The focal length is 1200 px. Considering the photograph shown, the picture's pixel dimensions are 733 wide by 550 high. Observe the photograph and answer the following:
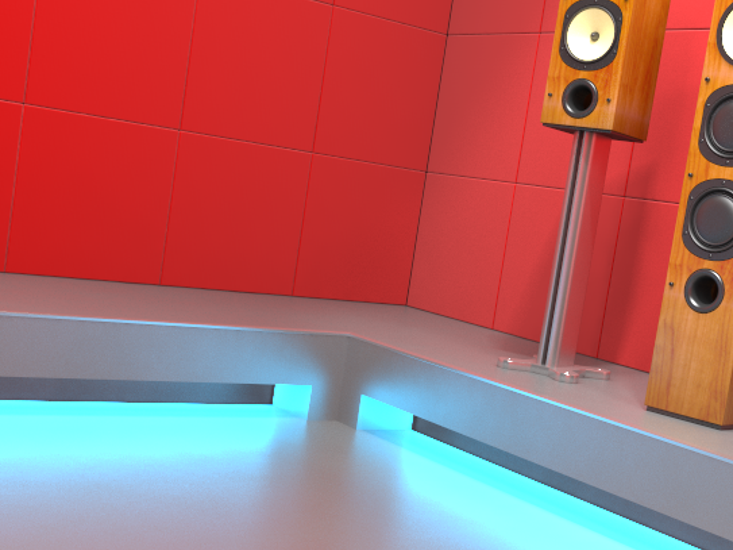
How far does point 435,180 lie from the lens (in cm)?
438

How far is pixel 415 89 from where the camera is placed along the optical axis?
4.35m

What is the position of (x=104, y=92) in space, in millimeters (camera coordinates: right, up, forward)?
(-794, 552, 3702)

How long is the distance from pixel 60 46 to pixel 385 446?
5.08 feet

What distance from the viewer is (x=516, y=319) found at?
396 cm

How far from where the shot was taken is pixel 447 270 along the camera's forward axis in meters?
4.28

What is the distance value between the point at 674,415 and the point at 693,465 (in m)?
0.36

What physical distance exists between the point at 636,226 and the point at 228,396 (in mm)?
1305

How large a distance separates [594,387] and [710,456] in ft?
2.35

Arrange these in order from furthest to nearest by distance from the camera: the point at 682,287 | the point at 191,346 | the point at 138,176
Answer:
1. the point at 138,176
2. the point at 191,346
3. the point at 682,287

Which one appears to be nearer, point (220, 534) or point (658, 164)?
point (220, 534)

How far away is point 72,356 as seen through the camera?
9.55ft

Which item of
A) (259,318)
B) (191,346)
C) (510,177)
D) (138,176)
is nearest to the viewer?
(191,346)

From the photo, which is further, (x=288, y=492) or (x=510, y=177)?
(x=510, y=177)

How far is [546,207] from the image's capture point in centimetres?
389

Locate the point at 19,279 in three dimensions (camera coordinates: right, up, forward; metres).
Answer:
(-1.00, -0.01, 3.51)

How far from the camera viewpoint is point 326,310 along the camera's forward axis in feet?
12.8

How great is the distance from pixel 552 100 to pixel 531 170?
35.3 inches

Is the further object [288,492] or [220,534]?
[288,492]

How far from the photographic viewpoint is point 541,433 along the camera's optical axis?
8.86ft

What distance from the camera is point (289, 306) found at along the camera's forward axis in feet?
12.7

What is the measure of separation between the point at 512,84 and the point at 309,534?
7.33 ft

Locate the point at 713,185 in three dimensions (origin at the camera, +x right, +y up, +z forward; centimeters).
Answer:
(77, 20, 266)
